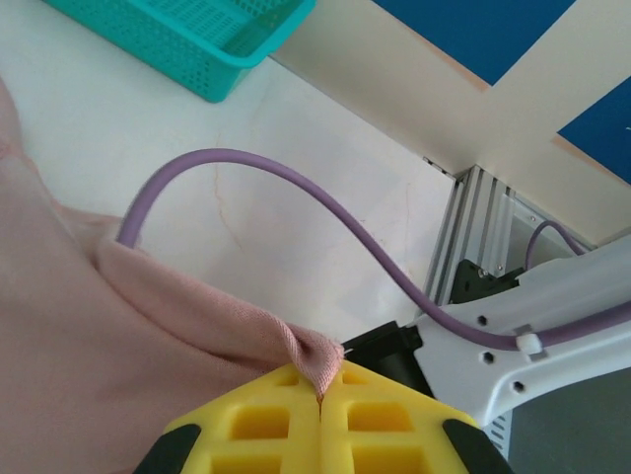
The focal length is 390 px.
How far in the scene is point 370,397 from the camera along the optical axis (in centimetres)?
7.2

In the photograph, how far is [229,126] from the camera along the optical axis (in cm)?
51.0

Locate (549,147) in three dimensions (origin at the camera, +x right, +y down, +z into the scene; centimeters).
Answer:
(37.0, -14.1, 60.9)

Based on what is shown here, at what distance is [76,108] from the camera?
0.438 metres

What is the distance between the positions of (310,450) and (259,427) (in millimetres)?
19

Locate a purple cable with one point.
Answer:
(302, 182)

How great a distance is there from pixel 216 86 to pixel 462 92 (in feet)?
1.223

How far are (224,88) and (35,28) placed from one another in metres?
0.235

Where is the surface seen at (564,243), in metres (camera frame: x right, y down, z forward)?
(0.438, 0.012, 0.678)

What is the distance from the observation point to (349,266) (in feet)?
1.582

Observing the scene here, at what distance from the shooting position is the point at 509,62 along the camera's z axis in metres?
0.543

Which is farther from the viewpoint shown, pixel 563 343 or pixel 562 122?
pixel 562 122

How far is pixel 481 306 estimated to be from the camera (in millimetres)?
206

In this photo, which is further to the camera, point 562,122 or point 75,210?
point 562,122

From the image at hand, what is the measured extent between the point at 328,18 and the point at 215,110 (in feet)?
0.798

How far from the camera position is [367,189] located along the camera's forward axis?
553mm

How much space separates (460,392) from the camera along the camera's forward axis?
20.3 cm

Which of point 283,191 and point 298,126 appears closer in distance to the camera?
point 283,191
